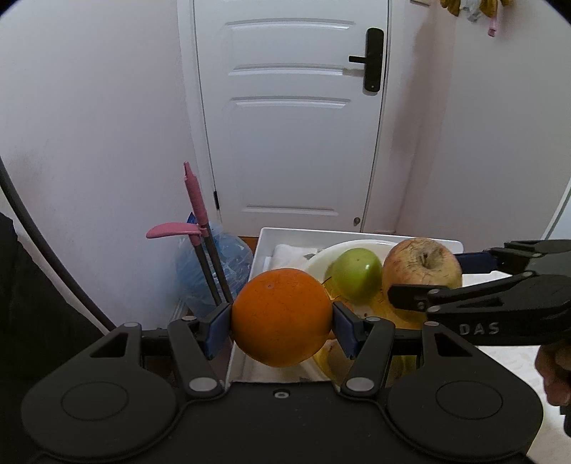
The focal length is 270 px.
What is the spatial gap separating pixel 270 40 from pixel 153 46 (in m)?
0.442

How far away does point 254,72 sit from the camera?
89.7 centimetres

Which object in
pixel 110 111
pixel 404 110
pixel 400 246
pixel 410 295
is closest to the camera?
pixel 410 295

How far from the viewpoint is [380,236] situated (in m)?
0.309

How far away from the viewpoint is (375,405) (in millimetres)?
53

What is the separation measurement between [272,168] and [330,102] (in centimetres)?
40.8

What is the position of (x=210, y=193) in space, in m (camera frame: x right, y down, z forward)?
(-0.365, -0.278, 1.309)

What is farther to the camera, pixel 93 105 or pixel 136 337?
pixel 93 105

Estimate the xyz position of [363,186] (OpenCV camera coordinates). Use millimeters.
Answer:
(393, -295, 1216)

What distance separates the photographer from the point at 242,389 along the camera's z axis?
6.0cm

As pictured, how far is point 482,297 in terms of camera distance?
0.109 m

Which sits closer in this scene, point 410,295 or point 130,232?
point 410,295

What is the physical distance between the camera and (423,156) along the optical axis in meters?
0.976

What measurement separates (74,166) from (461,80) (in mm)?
1123

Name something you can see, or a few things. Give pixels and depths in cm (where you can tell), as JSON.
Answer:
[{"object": "white door", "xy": [292, 118], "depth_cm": 102.6}, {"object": "white tray", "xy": [264, 246], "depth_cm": 31.2}, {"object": "white bowl", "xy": [321, 257], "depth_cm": 28.5}, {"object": "green apple", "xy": [353, 273], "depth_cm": 25.1}, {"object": "blue water jug", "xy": [228, 261]}]

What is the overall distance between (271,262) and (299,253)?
0.122 ft

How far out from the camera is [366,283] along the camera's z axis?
250 mm

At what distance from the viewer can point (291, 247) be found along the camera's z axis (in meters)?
0.329
